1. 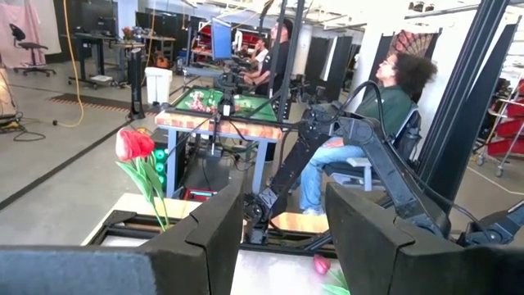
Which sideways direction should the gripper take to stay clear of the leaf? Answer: right
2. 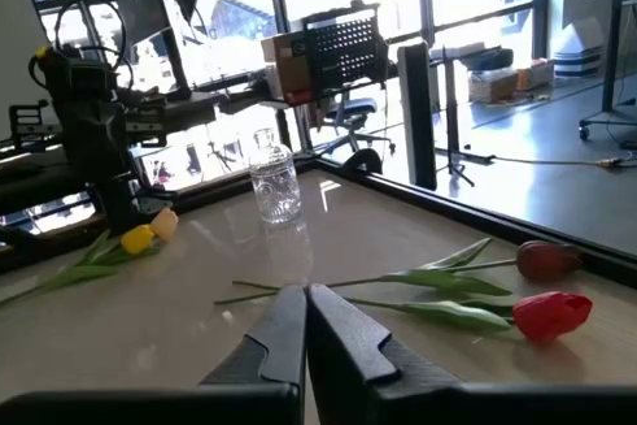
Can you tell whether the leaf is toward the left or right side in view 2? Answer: right
